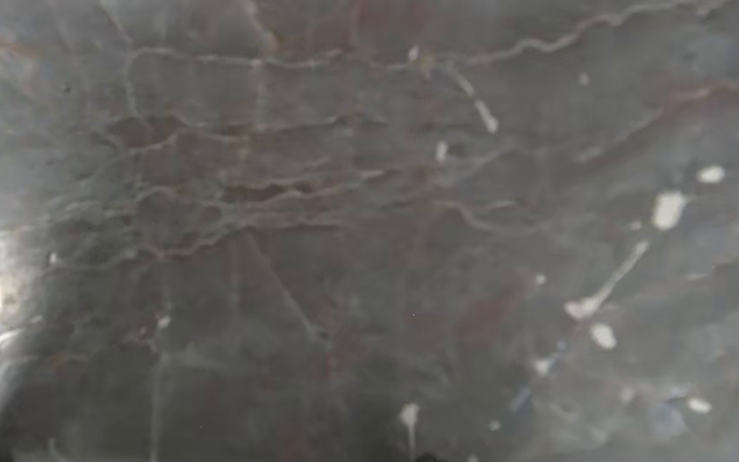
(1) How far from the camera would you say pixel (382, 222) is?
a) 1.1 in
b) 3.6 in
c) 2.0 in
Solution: b)
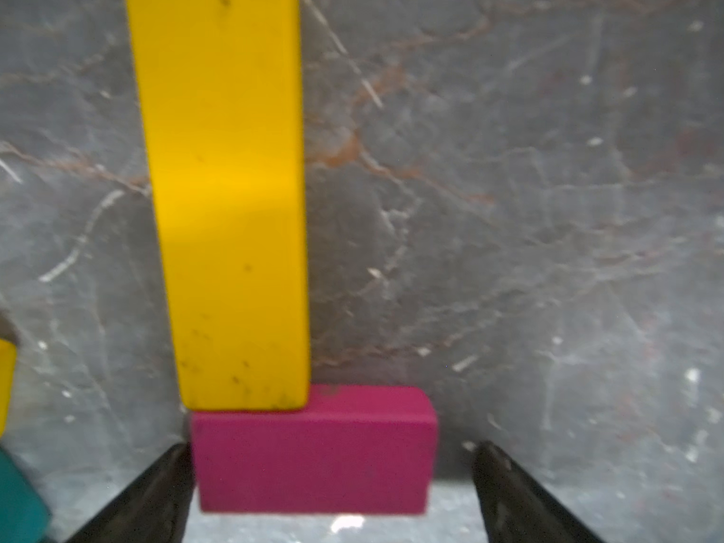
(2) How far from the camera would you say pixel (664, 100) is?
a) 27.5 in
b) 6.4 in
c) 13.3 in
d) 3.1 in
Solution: d)
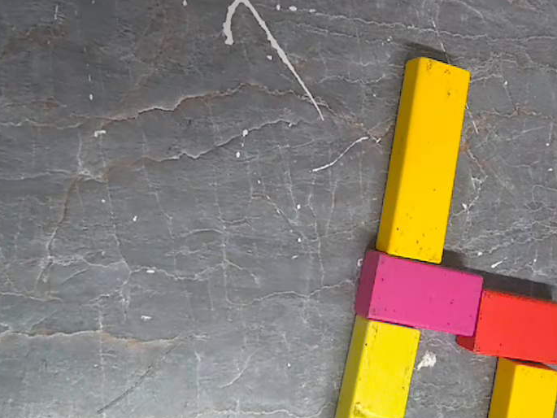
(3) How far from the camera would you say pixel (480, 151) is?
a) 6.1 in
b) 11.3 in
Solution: b)
